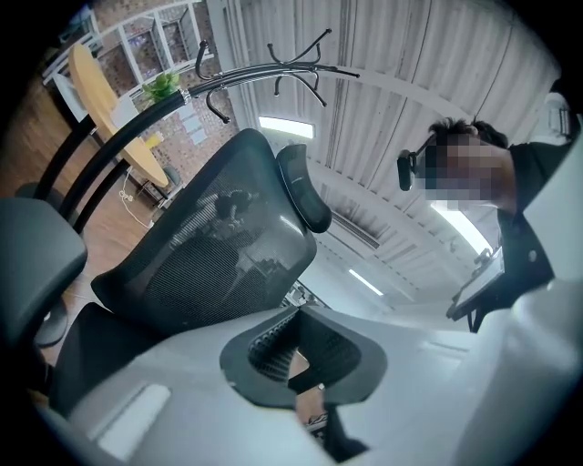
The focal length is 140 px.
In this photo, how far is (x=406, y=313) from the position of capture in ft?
8.39

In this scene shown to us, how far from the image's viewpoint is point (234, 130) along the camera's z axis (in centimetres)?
233.7

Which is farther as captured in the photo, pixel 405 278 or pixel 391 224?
pixel 405 278

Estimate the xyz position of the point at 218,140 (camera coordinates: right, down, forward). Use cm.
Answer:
(-153.7, -188.3, 222.4)

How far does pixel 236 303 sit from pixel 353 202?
2616 mm

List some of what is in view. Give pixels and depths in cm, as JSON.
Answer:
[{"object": "backrest", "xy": [219, 265], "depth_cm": 27.1}]

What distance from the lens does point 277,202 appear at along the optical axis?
390 mm

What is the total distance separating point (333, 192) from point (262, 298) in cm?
264.7

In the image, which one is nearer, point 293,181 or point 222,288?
point 222,288

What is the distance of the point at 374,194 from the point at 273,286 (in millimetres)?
2291

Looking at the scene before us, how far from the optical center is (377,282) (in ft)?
10.41

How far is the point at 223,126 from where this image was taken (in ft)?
7.00

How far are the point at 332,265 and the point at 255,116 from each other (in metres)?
4.12

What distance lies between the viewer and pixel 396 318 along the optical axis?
2823 mm

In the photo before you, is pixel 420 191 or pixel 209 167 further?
pixel 420 191

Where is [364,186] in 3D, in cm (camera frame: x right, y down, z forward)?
(115.9, -80.7, 207.7)

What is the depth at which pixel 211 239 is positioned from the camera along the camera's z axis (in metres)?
0.25

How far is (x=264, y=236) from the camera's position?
0.37 meters
